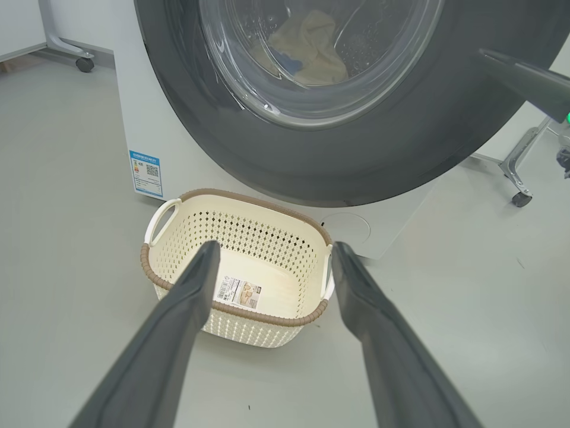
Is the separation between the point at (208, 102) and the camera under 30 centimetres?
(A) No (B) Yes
(A)

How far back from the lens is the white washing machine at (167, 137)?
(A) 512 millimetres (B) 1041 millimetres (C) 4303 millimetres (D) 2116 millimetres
(A)

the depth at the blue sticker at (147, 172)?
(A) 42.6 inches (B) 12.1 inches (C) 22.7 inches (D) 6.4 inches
(C)

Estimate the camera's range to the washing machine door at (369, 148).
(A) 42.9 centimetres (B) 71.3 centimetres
(A)

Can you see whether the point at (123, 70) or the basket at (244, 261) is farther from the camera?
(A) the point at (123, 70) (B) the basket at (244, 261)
(B)

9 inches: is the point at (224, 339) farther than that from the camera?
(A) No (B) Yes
(B)

